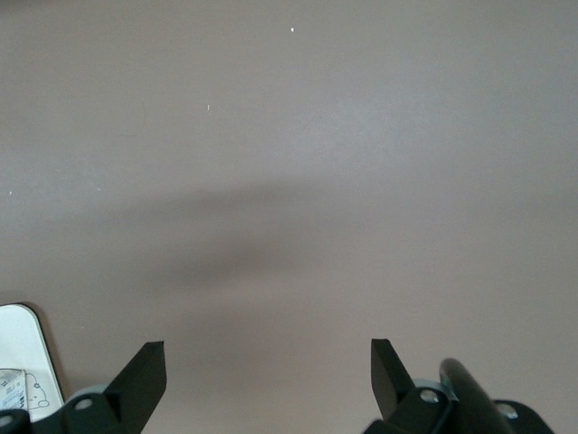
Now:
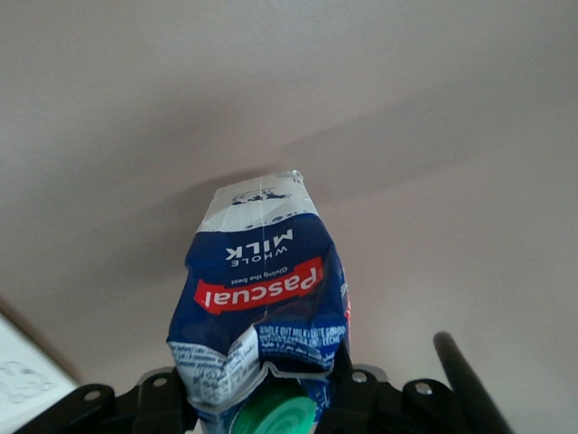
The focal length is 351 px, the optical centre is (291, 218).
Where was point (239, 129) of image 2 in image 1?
[243, 249]
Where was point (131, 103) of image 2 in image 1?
[181, 218]
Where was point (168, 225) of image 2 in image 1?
[178, 301]
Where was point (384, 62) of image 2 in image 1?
[346, 230]
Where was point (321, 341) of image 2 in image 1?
moved
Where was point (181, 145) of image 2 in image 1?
[203, 250]
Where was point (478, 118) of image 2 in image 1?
[410, 281]
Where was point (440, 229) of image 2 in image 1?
hidden
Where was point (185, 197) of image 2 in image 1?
[195, 284]
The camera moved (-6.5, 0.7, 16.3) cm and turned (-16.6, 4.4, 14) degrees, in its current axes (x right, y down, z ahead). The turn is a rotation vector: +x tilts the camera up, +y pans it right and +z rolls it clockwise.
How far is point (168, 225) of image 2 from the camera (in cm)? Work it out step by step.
Match in image 1: (178, 301)
Lens distortion: small
Without the rotation = (178, 301) rotated by (16.6, -4.4, -14) degrees = (163, 227)
Shift in x = 163 - 168 = -5 px, too small to triangulate
Depth ~ 38.6 cm
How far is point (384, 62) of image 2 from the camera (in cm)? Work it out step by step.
Match in image 1: (346, 230)
Lens distortion: small
Without the rotation = (346, 230) rotated by (16.6, -4.4, -14) degrees = (309, 117)
Shift in x = 309 - 384 = -75 px
Pixels from centre = 309 - 291 = 18 px
Depth = (focal length * move right - pixels from centre * move ahead) / shift = (351 * (-6.5) - 18 * 16.3) / (-75) = (-2281.5 - 293.4) / (-75) = -2574.9 / (-75) = 34.3 cm
